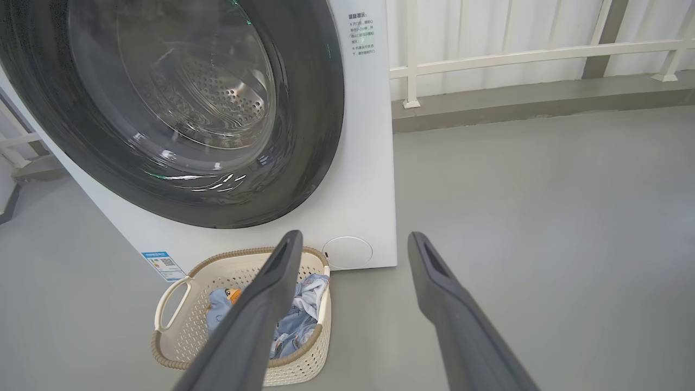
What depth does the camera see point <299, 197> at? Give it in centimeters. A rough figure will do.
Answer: Its depth is about 42 cm.
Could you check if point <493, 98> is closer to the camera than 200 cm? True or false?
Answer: True
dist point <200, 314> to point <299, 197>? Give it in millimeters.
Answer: That's roughly 306 mm.
